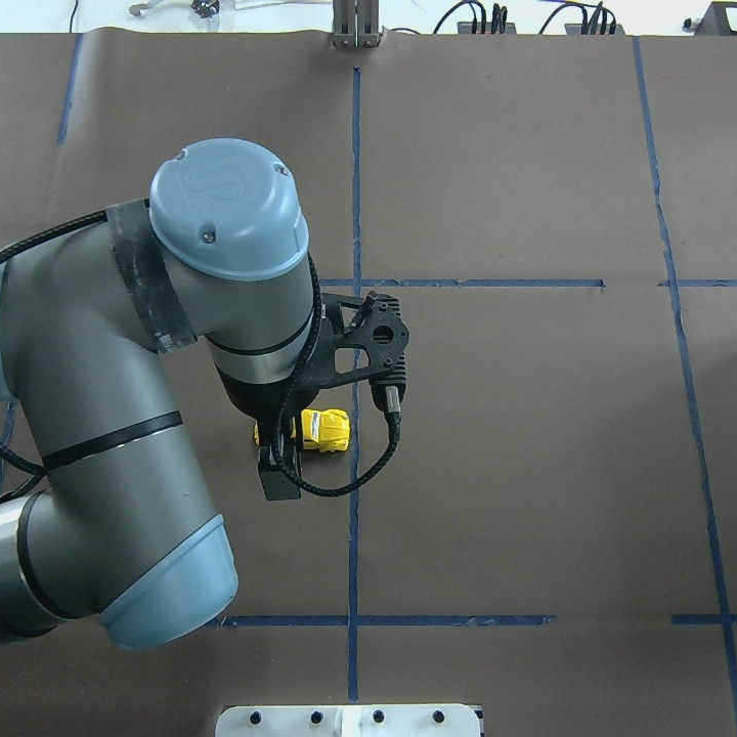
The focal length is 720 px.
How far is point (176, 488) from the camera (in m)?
0.372
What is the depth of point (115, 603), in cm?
36.0
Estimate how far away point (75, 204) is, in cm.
93.4
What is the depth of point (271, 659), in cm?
74.1
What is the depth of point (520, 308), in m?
0.890
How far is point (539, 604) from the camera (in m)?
0.764
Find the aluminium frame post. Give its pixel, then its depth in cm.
(354, 23), 99.1 cm
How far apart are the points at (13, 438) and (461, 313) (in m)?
0.547
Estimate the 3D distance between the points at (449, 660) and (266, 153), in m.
0.572
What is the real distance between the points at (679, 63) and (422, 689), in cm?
90.7
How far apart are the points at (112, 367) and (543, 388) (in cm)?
59.3
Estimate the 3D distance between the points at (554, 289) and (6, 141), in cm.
75.9
